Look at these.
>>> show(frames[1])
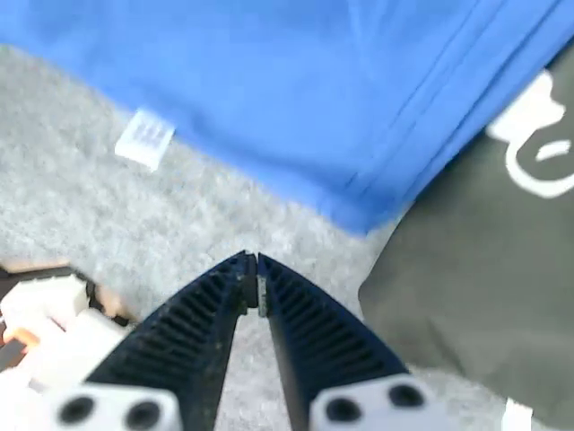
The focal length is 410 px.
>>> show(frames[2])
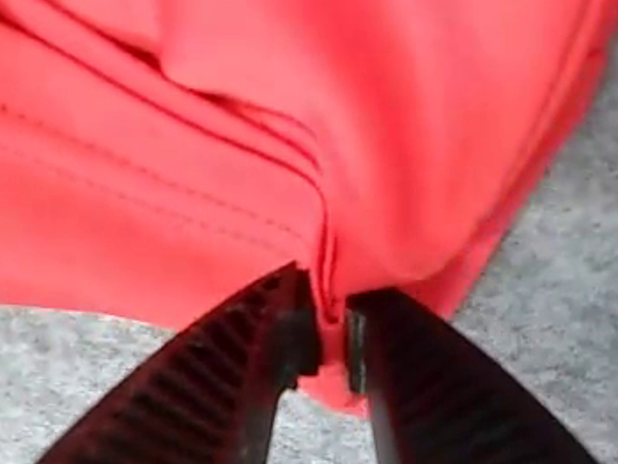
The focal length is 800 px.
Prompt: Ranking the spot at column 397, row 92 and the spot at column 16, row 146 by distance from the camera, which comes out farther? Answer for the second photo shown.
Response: spot at column 16, row 146

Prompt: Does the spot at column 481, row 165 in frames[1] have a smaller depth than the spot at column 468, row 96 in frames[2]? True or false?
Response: False

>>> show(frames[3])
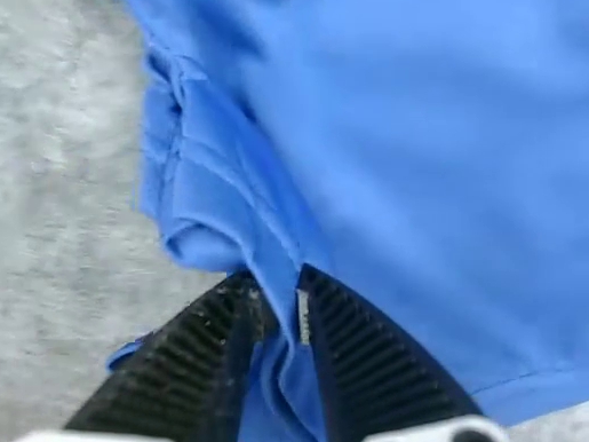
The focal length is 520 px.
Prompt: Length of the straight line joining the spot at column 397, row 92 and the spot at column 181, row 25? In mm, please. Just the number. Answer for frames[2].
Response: 33

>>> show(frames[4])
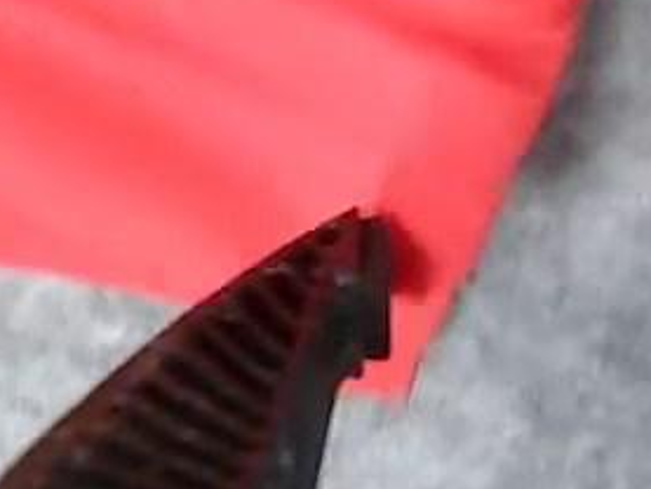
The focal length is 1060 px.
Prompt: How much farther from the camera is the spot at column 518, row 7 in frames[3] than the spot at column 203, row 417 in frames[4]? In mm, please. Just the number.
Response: 32

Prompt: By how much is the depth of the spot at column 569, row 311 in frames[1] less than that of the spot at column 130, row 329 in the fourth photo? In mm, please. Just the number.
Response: 37

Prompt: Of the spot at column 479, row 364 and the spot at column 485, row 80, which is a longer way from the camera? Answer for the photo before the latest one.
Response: spot at column 479, row 364

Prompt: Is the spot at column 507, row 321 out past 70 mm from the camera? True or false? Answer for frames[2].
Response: True

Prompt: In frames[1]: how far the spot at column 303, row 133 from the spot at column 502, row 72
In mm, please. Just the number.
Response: 68

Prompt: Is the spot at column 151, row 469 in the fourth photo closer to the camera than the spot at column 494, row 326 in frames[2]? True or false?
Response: True

